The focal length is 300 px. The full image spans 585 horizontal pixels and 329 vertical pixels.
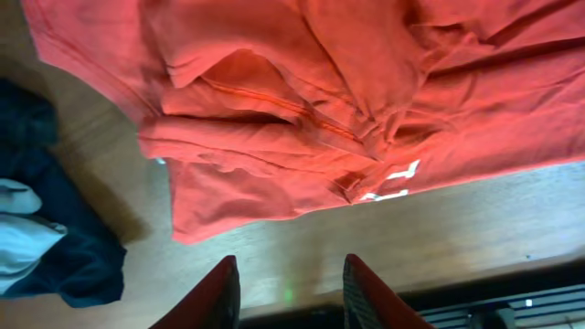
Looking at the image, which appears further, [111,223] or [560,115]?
[111,223]

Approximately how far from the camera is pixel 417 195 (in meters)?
0.268

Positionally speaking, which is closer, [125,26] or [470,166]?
[125,26]

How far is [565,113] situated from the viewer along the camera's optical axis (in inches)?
8.06

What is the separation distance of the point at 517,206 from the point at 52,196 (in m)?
0.420

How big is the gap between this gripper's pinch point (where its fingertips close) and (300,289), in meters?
0.299

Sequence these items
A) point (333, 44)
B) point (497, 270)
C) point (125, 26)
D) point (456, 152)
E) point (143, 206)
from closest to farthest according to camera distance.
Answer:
point (333, 44)
point (125, 26)
point (456, 152)
point (143, 206)
point (497, 270)

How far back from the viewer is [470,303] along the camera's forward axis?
336 millimetres

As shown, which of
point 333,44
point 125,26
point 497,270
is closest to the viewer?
point 333,44

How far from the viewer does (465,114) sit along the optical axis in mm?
207

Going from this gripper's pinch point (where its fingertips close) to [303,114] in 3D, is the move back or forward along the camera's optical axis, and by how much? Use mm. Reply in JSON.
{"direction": "forward", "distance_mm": 108}

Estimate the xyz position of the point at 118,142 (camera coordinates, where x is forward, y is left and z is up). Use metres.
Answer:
(0.255, 0.152, 0.020)

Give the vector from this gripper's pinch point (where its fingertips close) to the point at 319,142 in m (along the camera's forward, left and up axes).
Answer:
(0.113, -0.019, 0.050)

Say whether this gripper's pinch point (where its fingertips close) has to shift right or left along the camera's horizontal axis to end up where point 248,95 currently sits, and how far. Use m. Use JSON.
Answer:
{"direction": "left", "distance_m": 0.030}

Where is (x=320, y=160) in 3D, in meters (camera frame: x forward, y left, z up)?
(0.225, -0.020, 0.004)

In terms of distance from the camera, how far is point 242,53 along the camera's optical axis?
189 millimetres

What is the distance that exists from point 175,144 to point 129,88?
0.058 metres

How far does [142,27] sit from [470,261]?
0.372 m

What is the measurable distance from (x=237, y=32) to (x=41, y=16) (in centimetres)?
13.7

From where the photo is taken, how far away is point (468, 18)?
17.3 cm

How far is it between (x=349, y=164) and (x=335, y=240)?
11.1cm

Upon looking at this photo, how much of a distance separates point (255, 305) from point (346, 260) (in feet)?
1.167

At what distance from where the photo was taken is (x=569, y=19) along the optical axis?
0.569ft

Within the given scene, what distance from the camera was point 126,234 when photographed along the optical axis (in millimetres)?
328

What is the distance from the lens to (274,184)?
25.4 centimetres

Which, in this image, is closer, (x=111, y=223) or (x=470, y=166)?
(x=470, y=166)

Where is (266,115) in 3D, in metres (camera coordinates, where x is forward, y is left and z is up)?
(0.210, 0.019, 0.035)
